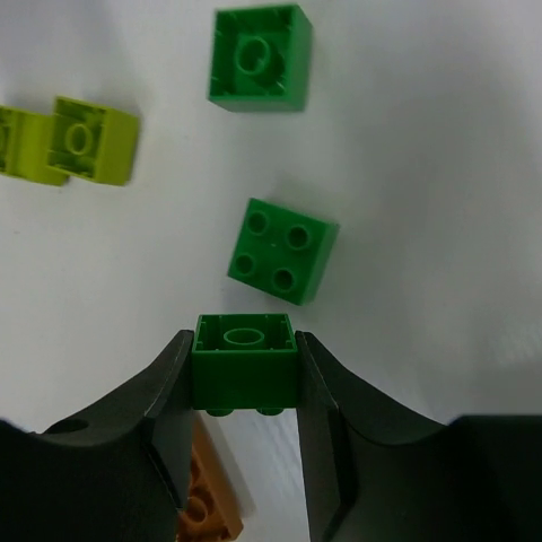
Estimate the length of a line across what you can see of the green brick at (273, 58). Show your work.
Actual size ≈ 3.5 cm
Edge pixels: (212, 58), (309, 58)
Size in pixels = 309 - 212 = 97 px
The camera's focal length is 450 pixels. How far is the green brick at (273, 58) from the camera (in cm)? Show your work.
Distance from the camera = focal length × actual size / size in pixels = 450 × 3.5 / 97 = 16.2 cm
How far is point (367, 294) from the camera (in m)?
0.169
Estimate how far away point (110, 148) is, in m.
0.187
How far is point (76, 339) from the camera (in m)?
0.228
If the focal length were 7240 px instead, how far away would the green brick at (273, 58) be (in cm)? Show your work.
Distance from the camera = focal length × actual size / size in pixels = 7240 × 3.5 / 97 = 261.2 cm
